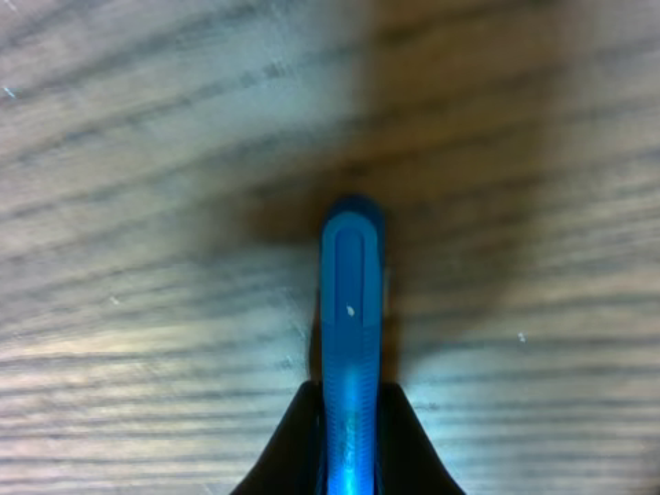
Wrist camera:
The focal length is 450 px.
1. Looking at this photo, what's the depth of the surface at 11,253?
The camera is 0.091 meters from the surface at 11,253.
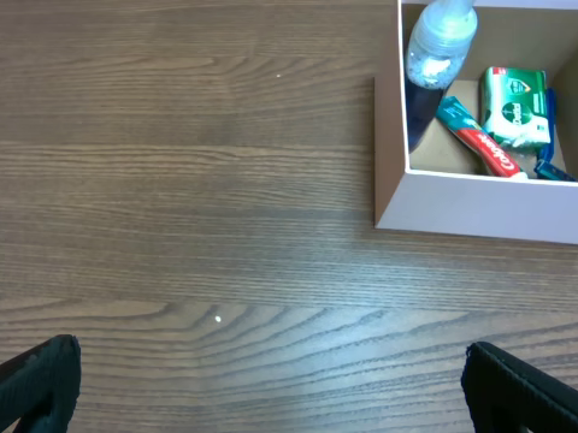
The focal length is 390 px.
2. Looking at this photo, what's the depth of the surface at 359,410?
The camera is 0.298 meters from the surface at 359,410.
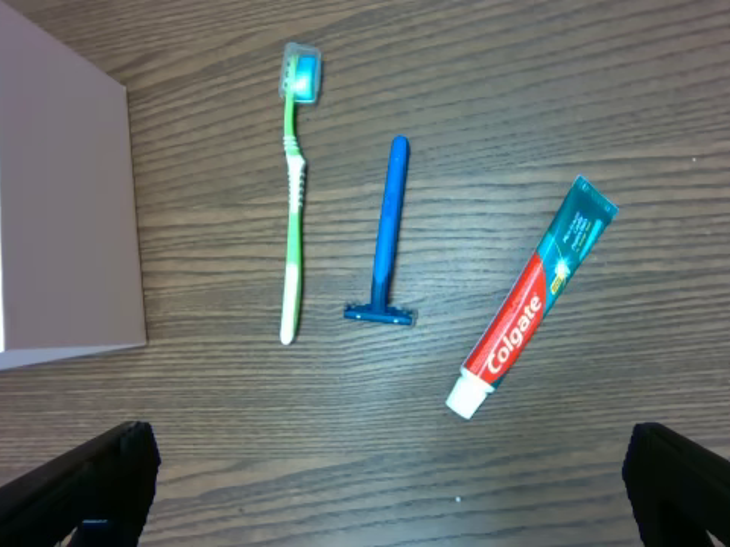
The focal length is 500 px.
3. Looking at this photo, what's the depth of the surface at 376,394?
The camera is 0.293 meters from the surface at 376,394.
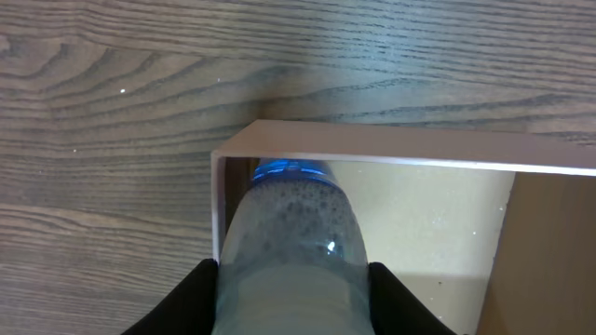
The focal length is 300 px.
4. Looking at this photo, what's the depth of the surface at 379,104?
The camera is 0.203 meters from the surface at 379,104.
